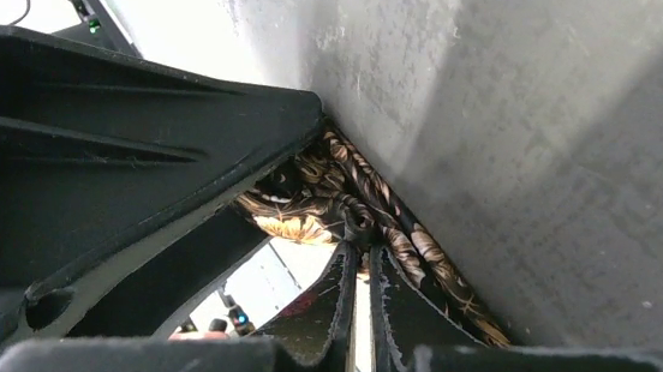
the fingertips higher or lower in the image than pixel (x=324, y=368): Higher.
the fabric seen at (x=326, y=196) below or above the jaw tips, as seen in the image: Above.
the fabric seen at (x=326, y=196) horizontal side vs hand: Left.
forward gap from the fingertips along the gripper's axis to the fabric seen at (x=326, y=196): 0.7 centimeters.
